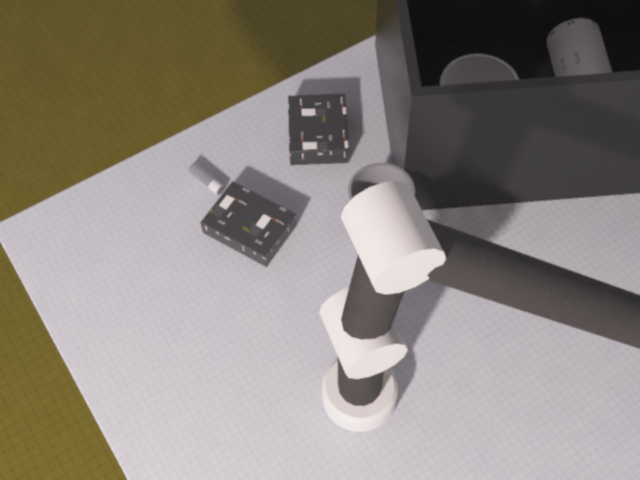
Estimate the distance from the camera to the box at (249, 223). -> 111.1 cm.
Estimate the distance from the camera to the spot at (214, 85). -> 220.5 cm.
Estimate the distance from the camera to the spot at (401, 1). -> 101.8 cm.
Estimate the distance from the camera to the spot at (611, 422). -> 101.4 cm.
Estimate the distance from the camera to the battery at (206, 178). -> 115.8 cm.
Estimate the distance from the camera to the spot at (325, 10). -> 231.3 cm.
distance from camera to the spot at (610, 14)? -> 124.4 cm.
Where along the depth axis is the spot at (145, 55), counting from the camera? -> 225.2 cm.
